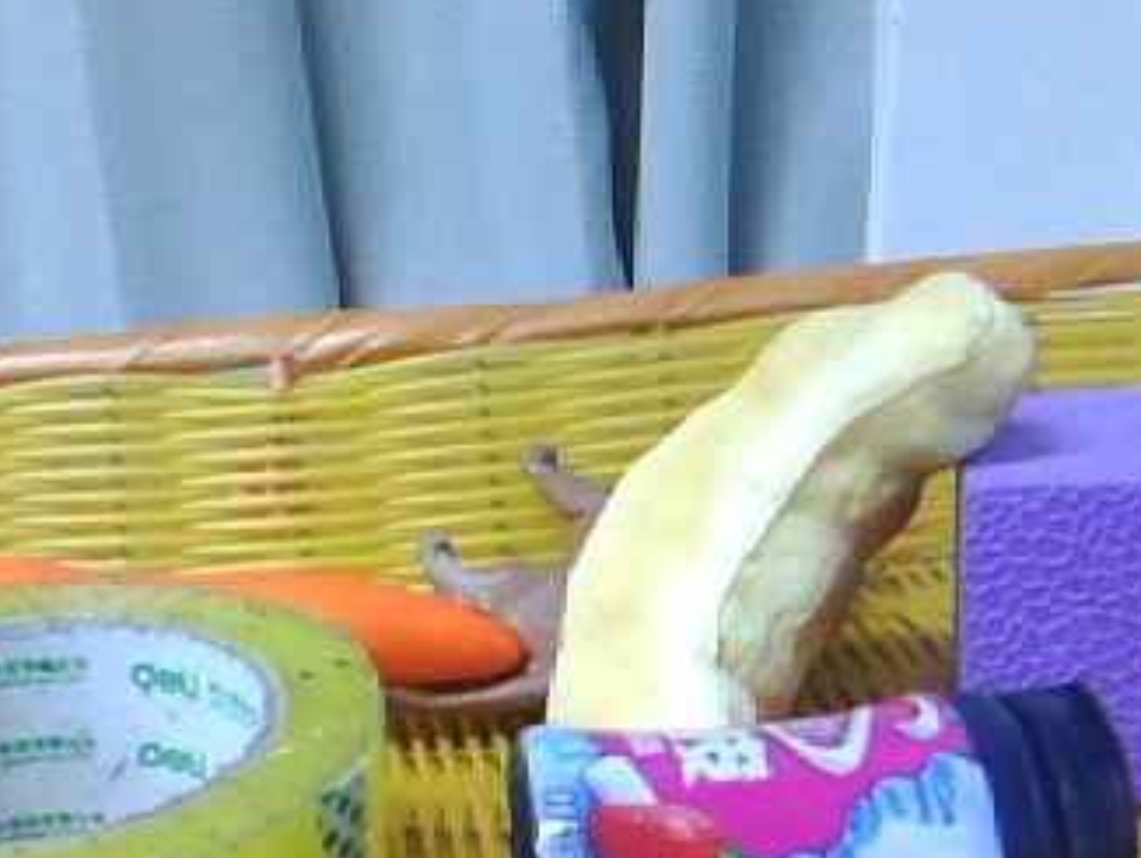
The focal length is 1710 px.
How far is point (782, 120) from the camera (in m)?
0.603
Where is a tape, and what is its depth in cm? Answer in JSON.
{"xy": [64, 782], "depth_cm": 30.4}
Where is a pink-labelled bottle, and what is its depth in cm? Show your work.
Position in the image: (929, 800)
Edge pixels: (515, 836), (1129, 784)
Span in pixels = √((1129 - 515)² + (836 - 784)²) = 616 px
True span ≈ 8.0 cm
Depth = focal length · true span / span in pixels = 1710 · 8.0 / 616 = 22.2 cm
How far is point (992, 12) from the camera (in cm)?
55.9
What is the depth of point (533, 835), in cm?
23.1
